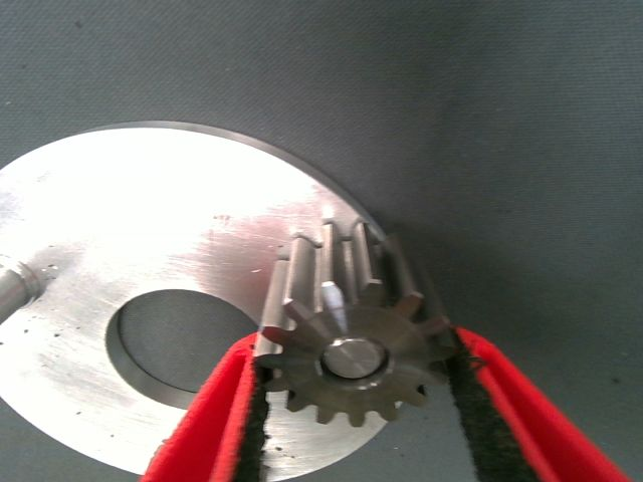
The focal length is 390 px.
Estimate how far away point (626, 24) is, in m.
0.088
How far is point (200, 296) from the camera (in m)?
0.118
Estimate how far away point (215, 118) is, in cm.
9.6
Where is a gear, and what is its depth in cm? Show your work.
Position in the image: (360, 351)
Edges: (267, 303), (451, 352)
Span in the image = √((451 − 267)² + (352 − 303)²) = 190 px
Real span ≈ 4.0 cm
Depth = focal length × real span / span in the image = 390 × 4.0 / 190 = 8.2 cm
